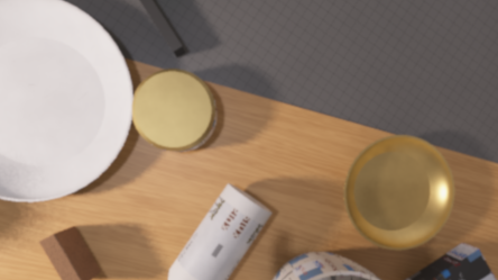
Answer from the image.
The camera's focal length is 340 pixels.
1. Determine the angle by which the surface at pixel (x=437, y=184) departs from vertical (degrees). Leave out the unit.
46
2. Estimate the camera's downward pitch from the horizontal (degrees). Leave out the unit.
86
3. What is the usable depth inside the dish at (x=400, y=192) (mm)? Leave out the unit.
20
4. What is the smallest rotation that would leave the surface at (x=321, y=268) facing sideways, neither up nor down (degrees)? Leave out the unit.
0
